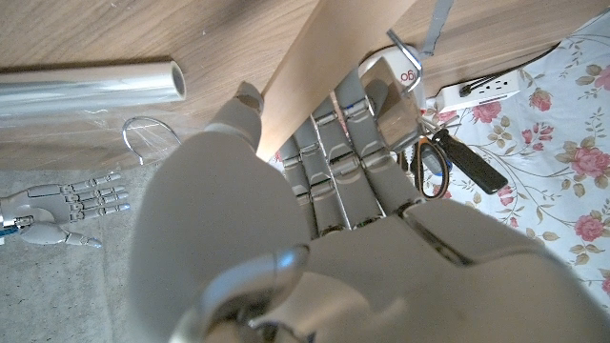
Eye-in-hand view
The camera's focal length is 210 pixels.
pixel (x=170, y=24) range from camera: 21.0 centimetres
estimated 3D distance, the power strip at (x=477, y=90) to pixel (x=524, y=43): 13.2 centimetres
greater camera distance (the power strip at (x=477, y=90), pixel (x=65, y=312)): Pixel (x=65, y=312)
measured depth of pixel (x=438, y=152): 28.0 centimetres
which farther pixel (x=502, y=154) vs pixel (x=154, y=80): Pixel (x=502, y=154)
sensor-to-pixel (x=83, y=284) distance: 85.5 centimetres
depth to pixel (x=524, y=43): 35.2 centimetres
